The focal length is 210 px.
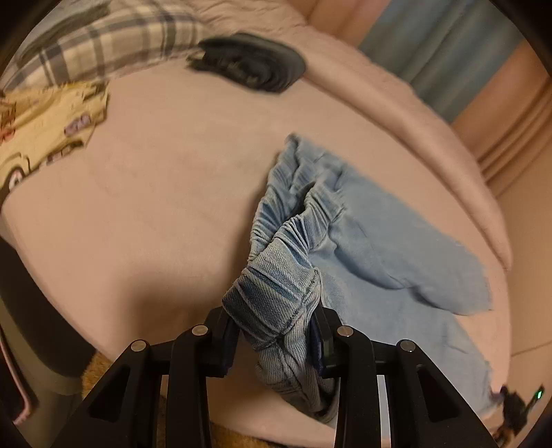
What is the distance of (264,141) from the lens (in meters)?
0.271

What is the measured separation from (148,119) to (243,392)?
13.00 inches

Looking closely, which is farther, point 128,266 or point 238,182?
point 238,182

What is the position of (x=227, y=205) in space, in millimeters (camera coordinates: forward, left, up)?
(202, 47, 28)

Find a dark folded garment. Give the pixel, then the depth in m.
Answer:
[248, 65], 0.302 m

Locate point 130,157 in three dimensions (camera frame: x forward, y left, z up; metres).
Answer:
(0.186, 0.163, 0.086)

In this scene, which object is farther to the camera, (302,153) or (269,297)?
(302,153)

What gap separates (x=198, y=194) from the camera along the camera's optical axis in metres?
0.196

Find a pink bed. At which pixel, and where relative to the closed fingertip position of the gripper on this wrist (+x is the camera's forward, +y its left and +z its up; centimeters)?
(155, 206), offset (4.3, 11.1, 6.0)

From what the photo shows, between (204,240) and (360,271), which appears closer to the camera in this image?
(204,240)

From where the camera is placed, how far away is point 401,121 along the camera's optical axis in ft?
1.514

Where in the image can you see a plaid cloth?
(114, 38)

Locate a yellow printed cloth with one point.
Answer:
(45, 127)

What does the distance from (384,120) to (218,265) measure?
1.908 ft

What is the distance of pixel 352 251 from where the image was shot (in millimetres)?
212

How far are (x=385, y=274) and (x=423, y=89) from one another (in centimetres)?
131.3

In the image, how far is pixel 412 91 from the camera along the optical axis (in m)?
0.816

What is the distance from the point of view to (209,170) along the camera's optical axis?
21.5 centimetres

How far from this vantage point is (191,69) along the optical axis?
12.91 inches

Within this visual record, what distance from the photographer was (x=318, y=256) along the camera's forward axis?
198 mm

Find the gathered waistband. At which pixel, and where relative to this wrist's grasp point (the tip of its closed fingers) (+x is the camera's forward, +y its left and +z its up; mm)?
(276, 286), offset (-33, 0, 11)

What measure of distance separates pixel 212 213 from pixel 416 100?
1199 millimetres
